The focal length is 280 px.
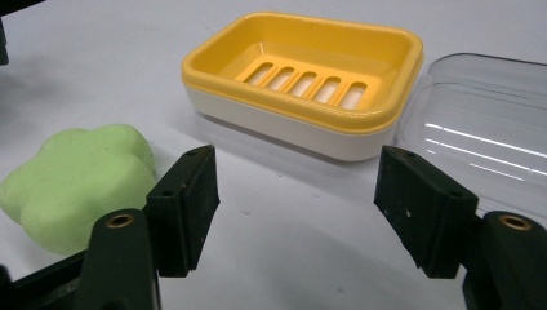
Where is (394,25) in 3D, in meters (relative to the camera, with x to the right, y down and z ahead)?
(0.108, -0.116, 0.249)

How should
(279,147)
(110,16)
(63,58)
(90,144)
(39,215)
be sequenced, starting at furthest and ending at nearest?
(110,16), (63,58), (279,147), (90,144), (39,215)

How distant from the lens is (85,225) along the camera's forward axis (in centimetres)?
11.3

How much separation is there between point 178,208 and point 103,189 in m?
0.068

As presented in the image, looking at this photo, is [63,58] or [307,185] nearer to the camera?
[307,185]

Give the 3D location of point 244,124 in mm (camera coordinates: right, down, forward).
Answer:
(-17, -18, 164)

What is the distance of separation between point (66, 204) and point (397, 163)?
0.406ft

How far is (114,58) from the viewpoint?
262 millimetres

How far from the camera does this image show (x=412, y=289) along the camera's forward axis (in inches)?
4.25

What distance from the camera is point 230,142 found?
0.171 metres

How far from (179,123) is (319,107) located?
103mm

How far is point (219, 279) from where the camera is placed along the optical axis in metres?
0.118

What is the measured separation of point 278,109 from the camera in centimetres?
13.9

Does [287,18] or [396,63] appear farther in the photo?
[287,18]

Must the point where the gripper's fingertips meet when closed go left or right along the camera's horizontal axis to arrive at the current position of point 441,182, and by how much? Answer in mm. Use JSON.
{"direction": "right", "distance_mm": 35}

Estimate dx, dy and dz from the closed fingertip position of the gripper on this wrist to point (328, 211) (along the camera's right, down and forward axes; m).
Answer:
(0.017, 0.020, 0.021)

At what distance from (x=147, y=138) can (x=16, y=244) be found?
84 mm

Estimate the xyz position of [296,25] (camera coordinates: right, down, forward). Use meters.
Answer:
(0.016, -0.092, 0.198)

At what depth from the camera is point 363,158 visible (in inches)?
5.44

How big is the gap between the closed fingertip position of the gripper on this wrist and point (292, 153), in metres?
0.048

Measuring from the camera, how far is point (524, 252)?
0.178 feet

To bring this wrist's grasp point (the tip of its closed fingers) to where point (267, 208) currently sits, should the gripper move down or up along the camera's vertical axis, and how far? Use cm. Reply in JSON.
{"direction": "down", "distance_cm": 2.0}

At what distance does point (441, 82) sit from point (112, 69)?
26.4cm

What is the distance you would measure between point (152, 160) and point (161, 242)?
9.6cm

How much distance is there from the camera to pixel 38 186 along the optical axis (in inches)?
4.56

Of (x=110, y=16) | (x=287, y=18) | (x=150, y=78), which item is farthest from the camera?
(x=110, y=16)

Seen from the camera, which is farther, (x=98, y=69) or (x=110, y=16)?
(x=110, y=16)
